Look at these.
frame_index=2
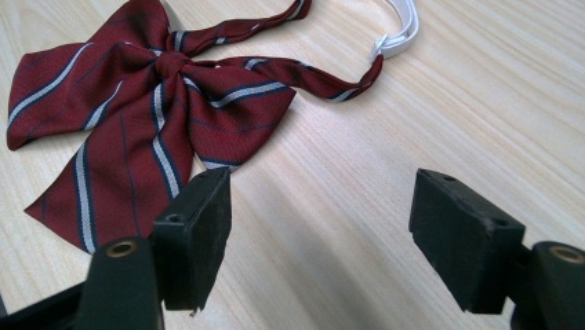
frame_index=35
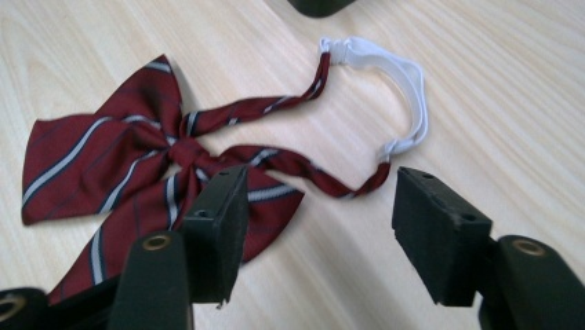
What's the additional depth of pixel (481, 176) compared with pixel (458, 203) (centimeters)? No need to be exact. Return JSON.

{"value_cm": 9}

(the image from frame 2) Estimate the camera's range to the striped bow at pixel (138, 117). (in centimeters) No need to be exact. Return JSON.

{"value_cm": 15}

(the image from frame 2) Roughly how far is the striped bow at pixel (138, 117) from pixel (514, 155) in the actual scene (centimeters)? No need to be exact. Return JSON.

{"value_cm": 18}

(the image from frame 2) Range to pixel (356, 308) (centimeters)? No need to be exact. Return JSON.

{"value_cm": 12}

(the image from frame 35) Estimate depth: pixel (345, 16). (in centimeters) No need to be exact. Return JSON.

{"value_cm": 20}

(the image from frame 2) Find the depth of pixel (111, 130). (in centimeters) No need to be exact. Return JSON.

{"value_cm": 15}

